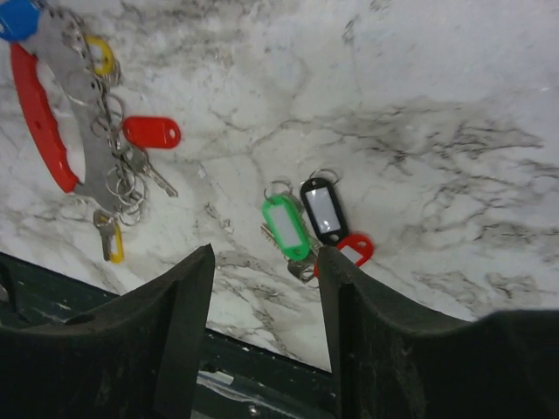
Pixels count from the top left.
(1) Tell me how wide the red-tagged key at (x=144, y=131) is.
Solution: 2.2 centimetres.
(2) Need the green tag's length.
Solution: 4.9 centimetres.
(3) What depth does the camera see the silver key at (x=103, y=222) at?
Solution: 30.3 centimetres.
